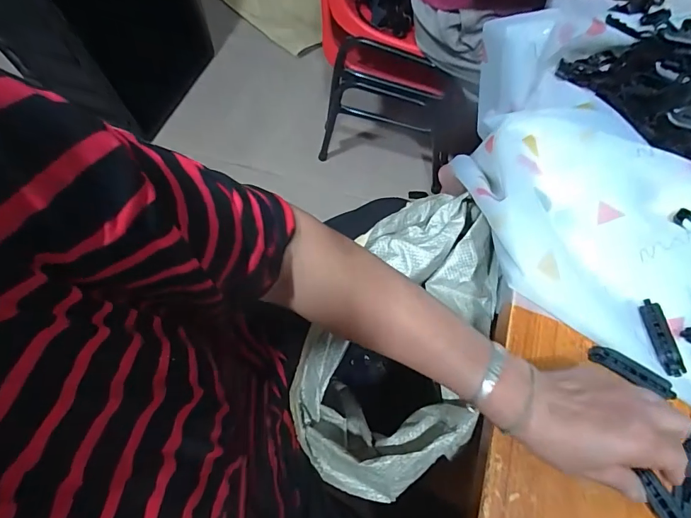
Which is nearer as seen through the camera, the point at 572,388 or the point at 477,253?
the point at 572,388

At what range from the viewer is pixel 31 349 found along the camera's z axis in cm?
18.6

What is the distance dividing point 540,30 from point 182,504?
589 millimetres

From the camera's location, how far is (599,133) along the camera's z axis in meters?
0.45

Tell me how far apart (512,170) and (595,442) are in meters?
0.29

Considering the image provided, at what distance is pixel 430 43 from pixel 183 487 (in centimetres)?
79.0

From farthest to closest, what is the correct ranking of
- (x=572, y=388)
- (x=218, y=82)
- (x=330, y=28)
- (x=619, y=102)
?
(x=218, y=82) → (x=330, y=28) → (x=619, y=102) → (x=572, y=388)

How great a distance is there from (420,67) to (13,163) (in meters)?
0.81

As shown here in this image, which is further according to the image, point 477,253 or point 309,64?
point 309,64

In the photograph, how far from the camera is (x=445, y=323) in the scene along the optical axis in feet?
1.07

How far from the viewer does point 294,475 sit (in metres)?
0.44

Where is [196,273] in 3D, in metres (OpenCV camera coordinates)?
(-0.089, 0.009, 0.249)

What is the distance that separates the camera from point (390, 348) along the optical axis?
32.6cm

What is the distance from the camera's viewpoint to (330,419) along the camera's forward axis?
501 mm

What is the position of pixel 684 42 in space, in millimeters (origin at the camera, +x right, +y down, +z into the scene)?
(417, -265, 481)

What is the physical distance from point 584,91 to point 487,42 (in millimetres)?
139

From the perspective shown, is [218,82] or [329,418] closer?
[329,418]

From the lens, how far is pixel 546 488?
1.120 ft

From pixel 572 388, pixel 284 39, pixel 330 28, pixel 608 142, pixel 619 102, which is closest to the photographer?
pixel 572 388

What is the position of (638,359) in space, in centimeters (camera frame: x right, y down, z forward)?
(28.1, 9.7, 37.7)

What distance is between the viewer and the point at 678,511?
32.2cm

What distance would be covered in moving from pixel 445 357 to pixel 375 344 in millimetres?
57

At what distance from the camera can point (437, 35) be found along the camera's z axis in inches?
28.46
